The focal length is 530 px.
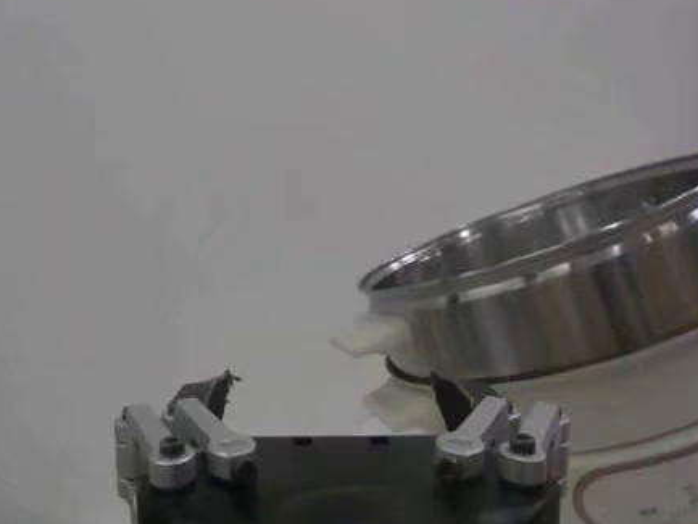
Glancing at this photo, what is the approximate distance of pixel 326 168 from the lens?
707 mm

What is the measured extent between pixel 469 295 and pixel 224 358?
1.411ft

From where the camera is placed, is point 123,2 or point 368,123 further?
point 368,123

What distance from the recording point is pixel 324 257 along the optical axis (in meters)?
0.712

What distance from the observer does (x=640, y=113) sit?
85.7 cm

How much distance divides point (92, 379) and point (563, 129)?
0.752m

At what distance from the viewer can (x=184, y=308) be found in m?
0.668

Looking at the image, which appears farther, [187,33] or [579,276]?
[187,33]

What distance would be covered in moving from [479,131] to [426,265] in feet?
1.046

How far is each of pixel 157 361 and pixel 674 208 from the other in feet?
1.889

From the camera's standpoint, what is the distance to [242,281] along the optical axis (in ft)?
2.248

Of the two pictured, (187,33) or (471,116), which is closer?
(187,33)

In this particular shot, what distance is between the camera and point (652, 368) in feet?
1.075

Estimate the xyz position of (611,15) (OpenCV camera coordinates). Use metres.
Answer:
(0.400, -0.377, 0.842)

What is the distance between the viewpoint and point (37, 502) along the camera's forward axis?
0.635 meters

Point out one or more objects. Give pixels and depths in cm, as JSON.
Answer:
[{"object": "steamer", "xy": [590, 287], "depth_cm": 32.1}]

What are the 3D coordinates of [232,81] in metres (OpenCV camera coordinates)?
(-0.148, -0.229, 0.664)

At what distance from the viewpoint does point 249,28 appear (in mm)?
665
